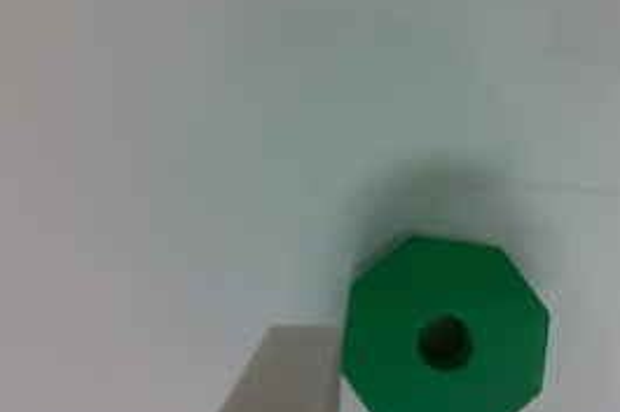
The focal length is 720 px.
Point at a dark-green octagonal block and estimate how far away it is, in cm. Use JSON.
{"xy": [448, 326], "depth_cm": 23.5}
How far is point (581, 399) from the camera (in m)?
0.239
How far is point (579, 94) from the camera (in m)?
0.242
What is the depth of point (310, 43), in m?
0.240
